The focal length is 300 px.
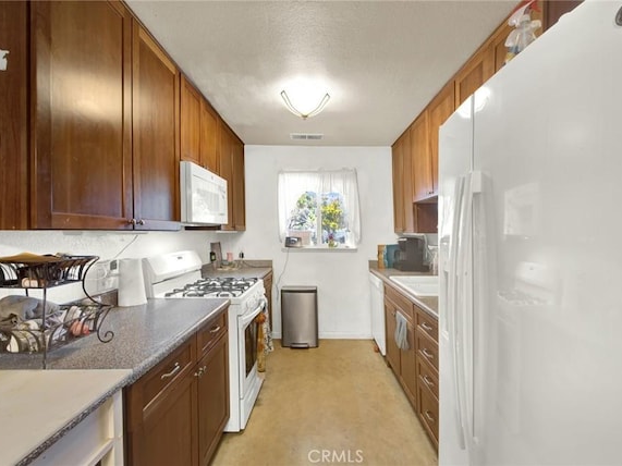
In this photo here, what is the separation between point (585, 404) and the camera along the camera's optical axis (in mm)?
566

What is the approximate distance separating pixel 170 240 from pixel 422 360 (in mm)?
2113

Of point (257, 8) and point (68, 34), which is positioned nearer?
point (68, 34)

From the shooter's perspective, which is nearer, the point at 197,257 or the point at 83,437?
the point at 83,437

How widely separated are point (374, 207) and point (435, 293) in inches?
64.8

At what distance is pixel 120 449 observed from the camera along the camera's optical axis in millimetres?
936

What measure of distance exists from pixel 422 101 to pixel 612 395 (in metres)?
2.42

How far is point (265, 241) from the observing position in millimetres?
3793

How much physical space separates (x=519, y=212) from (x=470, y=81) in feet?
4.93

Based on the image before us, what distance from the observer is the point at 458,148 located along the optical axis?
1079 mm

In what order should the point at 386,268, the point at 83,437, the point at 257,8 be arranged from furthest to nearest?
the point at 386,268
the point at 257,8
the point at 83,437

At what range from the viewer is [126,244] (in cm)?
194

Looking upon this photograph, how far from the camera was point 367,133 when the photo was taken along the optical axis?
10.7 feet

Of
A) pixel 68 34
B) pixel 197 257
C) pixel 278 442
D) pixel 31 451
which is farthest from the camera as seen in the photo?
pixel 197 257

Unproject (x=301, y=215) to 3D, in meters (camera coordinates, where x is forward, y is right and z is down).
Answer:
(3.76, -0.12, -0.23)

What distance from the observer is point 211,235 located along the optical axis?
11.4 ft

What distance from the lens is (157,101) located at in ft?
5.66

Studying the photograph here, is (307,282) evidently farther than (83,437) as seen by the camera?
Yes

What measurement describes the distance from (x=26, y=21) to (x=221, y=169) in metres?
1.89

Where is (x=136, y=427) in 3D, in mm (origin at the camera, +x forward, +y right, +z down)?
(1007, -578, 645)

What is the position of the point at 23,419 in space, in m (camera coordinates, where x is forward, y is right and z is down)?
(0.72, -0.68, 0.44)

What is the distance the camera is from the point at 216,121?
2708 mm

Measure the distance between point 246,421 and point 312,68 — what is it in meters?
2.43
